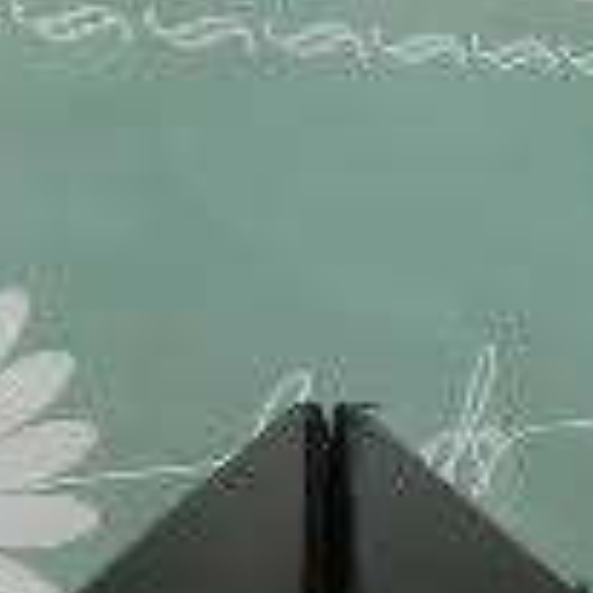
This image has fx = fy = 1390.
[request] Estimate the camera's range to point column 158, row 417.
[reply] I'd say 35.5 centimetres.
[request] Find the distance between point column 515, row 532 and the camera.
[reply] That's 41.3 centimetres.
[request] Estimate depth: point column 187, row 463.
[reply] Point column 187, row 463 sits about 35.9 centimetres away.
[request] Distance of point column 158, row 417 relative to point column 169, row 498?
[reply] Approximately 2.1 centimetres.
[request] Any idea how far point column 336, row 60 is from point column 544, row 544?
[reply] About 15.9 centimetres.
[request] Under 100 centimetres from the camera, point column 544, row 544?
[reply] yes
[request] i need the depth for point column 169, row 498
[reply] Maybe 35.7 centimetres.
